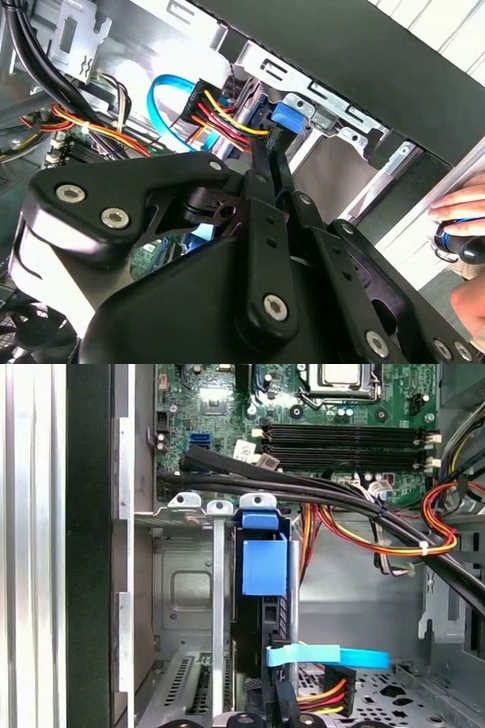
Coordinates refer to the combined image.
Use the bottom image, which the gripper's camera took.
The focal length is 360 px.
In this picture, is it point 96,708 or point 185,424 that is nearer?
point 96,708

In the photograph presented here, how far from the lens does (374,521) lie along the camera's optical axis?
25.4 centimetres

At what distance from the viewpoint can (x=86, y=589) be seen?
0.151 m

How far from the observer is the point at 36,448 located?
320 millimetres

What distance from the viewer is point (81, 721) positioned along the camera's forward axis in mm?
151

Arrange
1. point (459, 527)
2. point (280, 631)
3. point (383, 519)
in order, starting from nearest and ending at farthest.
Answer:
point (280, 631)
point (383, 519)
point (459, 527)

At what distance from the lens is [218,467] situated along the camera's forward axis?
9.63 inches

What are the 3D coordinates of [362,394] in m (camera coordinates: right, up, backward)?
(0.104, 0.130, -0.309)

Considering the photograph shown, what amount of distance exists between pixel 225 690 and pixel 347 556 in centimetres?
19.7

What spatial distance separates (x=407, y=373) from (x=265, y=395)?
0.127 m

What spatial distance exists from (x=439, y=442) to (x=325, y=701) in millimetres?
240

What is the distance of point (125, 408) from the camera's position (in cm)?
15.8

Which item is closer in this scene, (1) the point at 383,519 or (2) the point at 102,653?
(2) the point at 102,653

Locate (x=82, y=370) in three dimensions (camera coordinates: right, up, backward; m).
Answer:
(-0.067, 0.073, -0.151)

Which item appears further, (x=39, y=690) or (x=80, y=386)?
(x=39, y=690)

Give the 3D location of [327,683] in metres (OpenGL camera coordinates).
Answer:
(0.043, -0.070, -0.180)

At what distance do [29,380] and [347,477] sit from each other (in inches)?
11.40

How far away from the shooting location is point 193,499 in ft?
0.550

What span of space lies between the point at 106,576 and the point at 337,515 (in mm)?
230

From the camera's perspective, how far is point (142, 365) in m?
0.265

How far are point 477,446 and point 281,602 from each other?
27.1 centimetres

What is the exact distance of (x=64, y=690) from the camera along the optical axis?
151 mm

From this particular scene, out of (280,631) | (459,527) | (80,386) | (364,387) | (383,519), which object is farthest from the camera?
(364,387)
